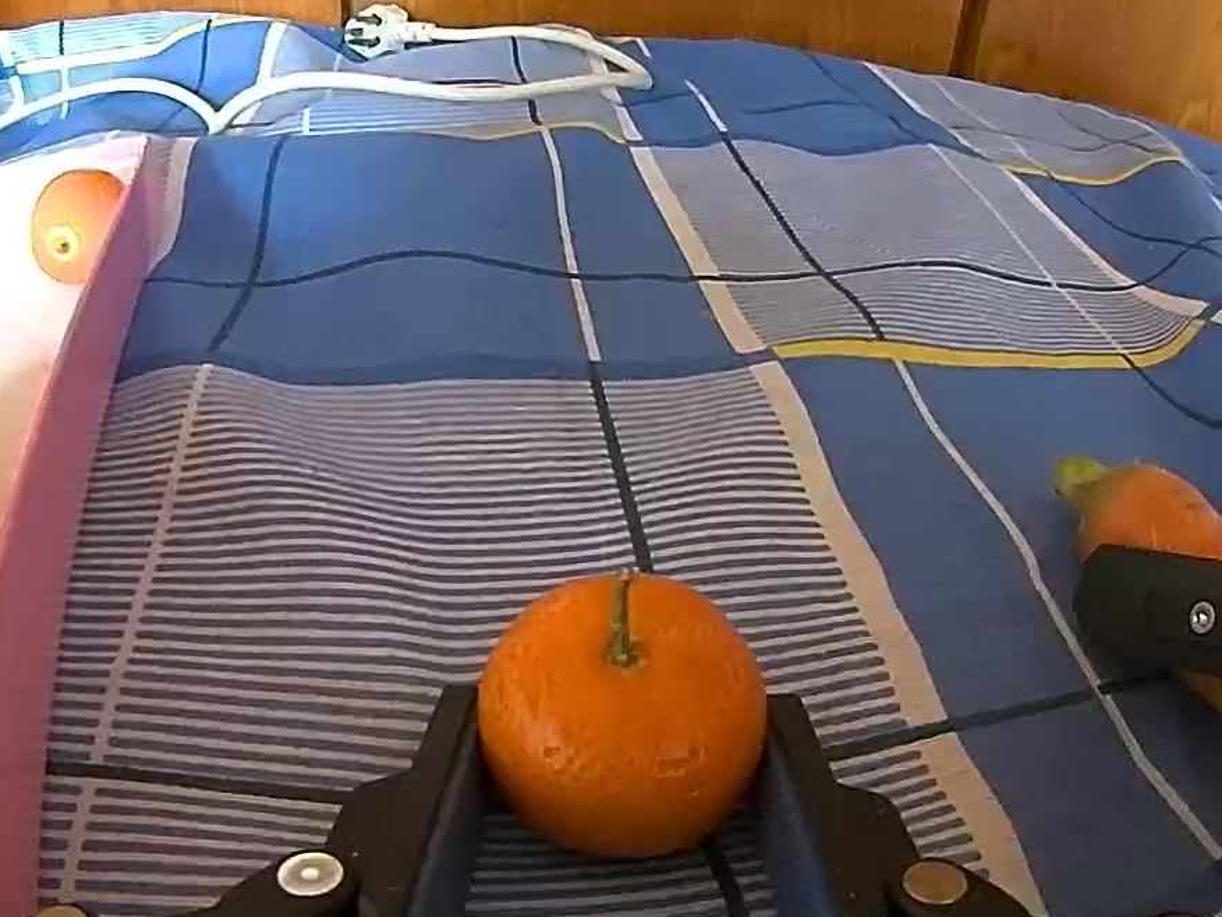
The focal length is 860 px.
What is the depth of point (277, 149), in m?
0.266
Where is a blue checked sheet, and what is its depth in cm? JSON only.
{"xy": [779, 328], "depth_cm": 22.5}
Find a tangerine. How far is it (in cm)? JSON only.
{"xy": [624, 704], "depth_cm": 9.8}
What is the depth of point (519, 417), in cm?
18.6
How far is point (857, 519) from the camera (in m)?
0.169
